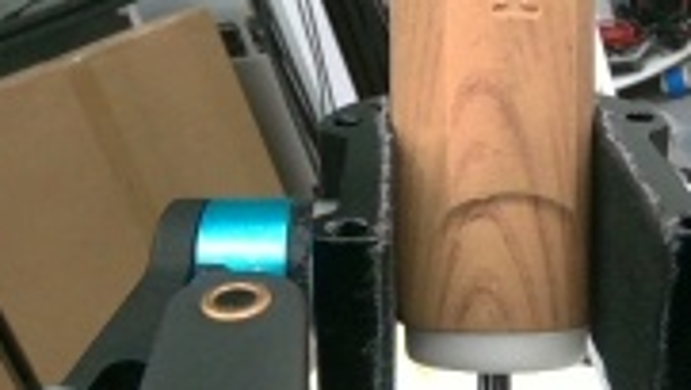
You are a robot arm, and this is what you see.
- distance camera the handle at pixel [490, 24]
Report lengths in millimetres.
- 93 millimetres.
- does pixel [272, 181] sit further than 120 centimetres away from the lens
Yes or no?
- Yes.
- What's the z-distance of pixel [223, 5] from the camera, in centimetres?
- 241.2 centimetres.
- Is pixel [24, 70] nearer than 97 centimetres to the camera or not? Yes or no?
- No.
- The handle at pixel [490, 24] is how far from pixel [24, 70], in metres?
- 2.218 metres.
